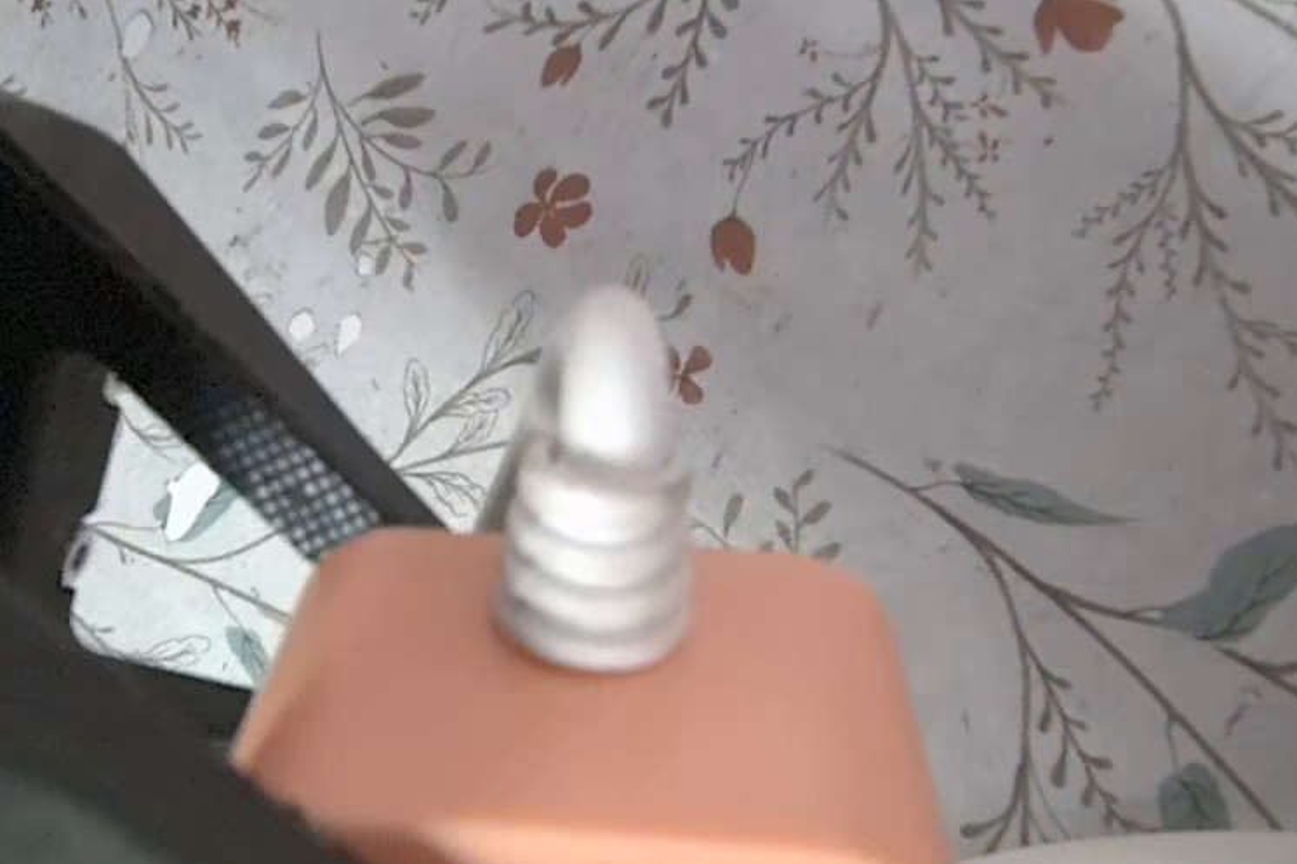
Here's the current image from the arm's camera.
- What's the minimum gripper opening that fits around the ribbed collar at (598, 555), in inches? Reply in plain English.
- In reality, the ribbed collar at (598, 555) is 0.4 inches wide.
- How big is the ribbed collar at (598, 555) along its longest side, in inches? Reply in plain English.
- At its longest, the ribbed collar at (598, 555) measures roughly 1.0 inches.
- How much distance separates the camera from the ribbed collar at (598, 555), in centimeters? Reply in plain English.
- The range from the camera to the ribbed collar at (598, 555) is 7.3 centimeters.
